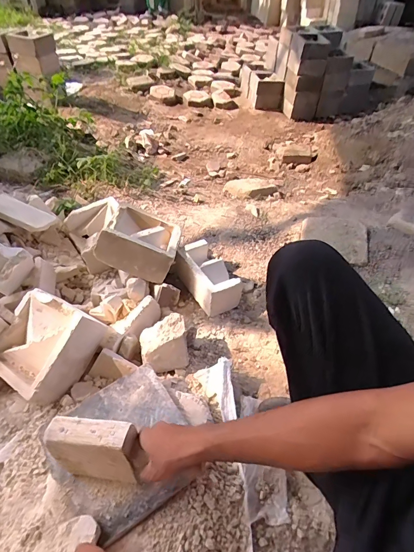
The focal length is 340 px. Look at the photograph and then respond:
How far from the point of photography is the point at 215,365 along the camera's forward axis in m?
0.783

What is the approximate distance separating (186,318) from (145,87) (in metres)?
2.215

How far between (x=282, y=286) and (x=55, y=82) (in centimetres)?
133.4

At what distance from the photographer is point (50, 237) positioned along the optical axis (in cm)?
109.4

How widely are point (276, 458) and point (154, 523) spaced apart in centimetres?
29.4

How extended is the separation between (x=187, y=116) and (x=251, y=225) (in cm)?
151.0

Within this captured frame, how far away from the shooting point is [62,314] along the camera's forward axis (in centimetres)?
78.4

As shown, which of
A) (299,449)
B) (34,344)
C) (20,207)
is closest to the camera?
(299,449)

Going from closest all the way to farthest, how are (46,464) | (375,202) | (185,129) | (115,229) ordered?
(46,464), (115,229), (375,202), (185,129)

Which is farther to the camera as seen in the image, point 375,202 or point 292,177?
point 292,177

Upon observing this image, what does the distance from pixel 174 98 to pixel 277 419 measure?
8.411ft

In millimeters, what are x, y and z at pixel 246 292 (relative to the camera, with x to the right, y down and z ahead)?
(115, 46, 979)

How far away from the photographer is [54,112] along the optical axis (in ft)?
5.288

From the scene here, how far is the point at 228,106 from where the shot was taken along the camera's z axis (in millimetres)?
2493

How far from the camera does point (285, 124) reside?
8.229ft

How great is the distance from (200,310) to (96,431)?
464mm

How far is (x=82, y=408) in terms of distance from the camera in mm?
681

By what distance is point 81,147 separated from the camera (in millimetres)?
1815

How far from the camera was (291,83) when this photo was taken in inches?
92.69

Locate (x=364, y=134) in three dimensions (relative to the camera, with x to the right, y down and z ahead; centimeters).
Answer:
(84.9, -76.4, 182.8)

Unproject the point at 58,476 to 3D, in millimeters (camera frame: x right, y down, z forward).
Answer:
(-260, 352, 594)

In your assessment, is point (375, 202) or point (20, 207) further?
point (375, 202)

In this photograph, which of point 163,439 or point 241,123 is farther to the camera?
point 241,123
